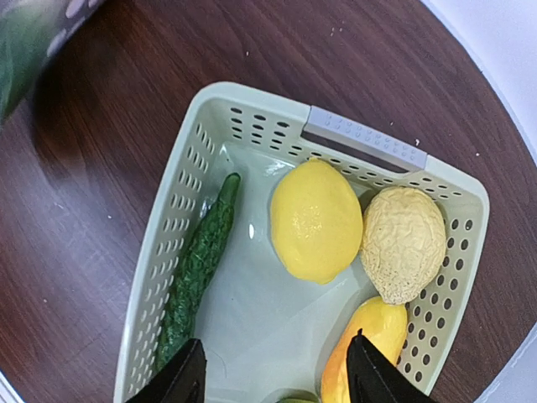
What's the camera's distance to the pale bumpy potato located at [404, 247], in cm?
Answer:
17.2 centimeters.
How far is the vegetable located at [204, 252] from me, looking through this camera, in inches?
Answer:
7.8 inches.
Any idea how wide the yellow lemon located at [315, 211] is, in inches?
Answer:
2.6 inches.
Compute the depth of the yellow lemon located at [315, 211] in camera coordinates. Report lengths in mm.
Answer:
179 millimeters.
